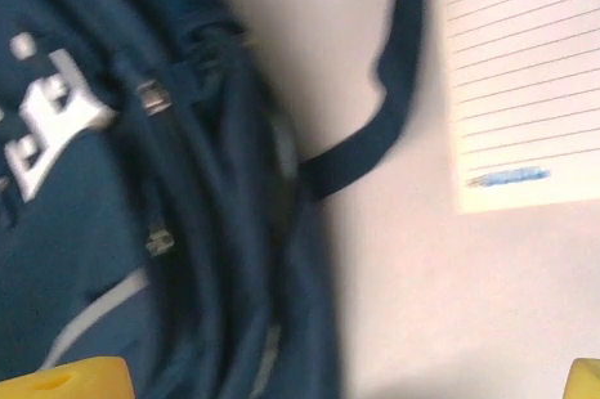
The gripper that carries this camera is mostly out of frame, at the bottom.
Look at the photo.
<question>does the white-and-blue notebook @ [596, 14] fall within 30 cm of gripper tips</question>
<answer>Yes</answer>
